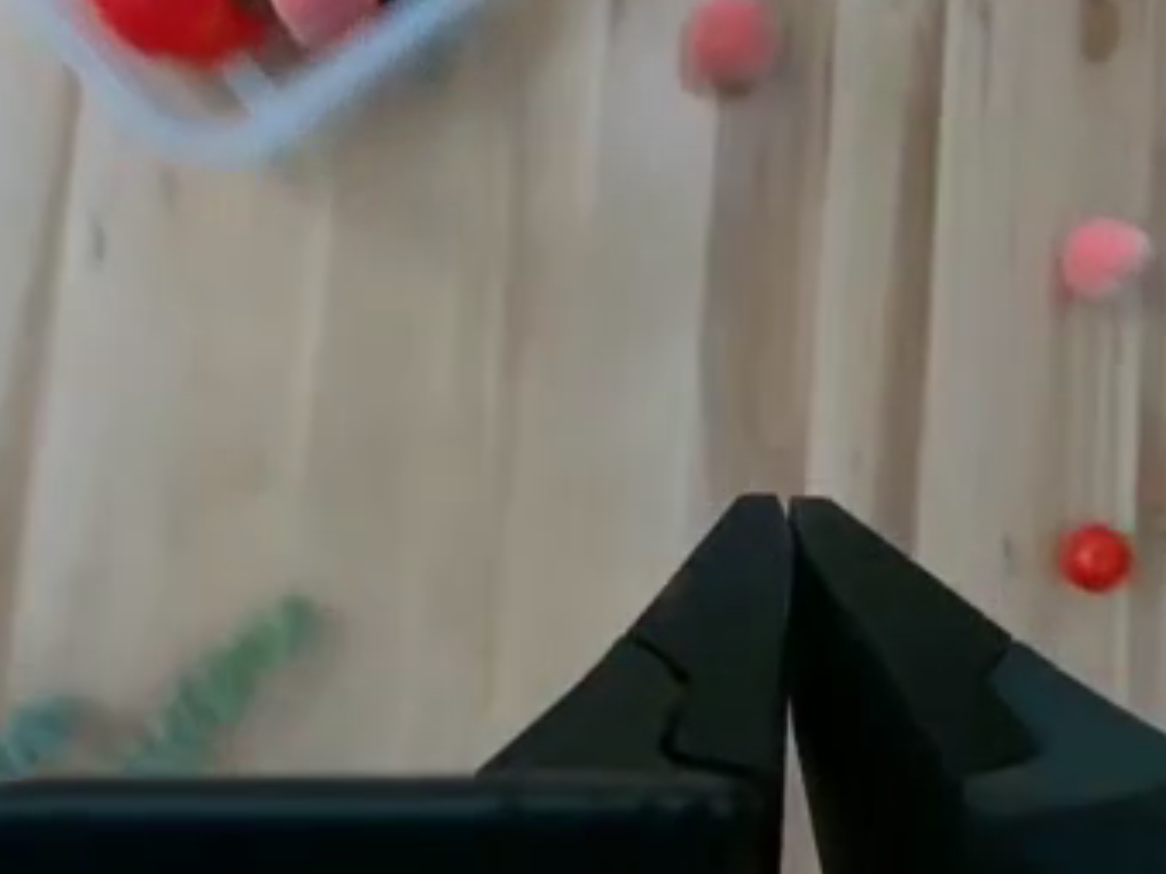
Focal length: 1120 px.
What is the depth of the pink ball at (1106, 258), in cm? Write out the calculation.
Physical size ≈ 3.2 cm
Opposite edges: (1061, 258), (1150, 258)
Size in pixels = 1150 − 1061 = 89 px
Distance from the camera = focal length × physical size ÷ size in pixels = 1120 × 3.2 ÷ 89 = 40.3 cm
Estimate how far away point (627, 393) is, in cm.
40.1
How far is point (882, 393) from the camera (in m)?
0.417
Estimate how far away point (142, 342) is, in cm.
37.6
